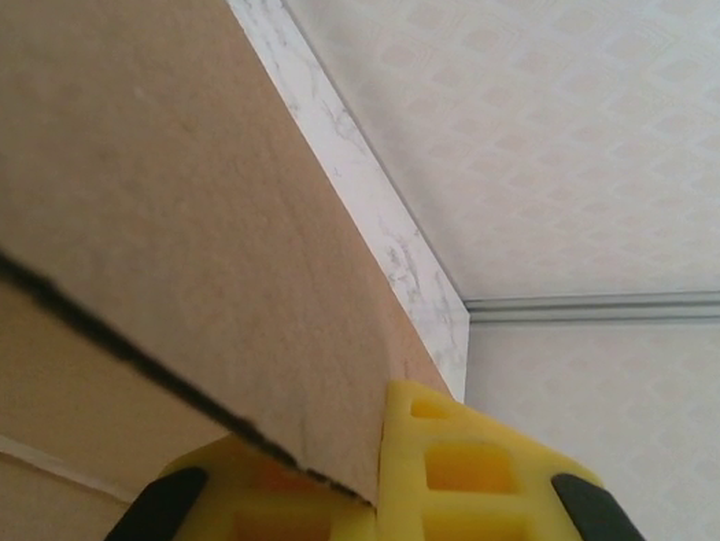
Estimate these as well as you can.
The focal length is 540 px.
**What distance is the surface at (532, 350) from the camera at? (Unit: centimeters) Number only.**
81.4

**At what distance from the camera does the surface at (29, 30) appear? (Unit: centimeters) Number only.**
4.4

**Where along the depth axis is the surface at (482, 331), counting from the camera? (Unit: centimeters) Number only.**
86.3

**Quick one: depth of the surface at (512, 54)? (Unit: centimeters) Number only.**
41.8

